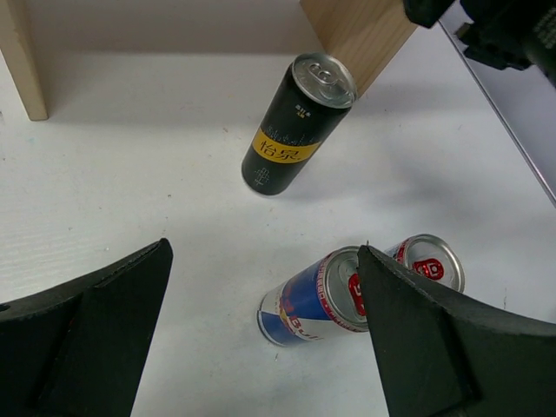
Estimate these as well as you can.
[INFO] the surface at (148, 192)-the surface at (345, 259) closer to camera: surface at (345, 259)
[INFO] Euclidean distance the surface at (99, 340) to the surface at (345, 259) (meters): 0.151
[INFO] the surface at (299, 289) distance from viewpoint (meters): 0.228
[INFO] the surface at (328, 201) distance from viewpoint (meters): 0.394
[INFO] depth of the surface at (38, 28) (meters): 0.352
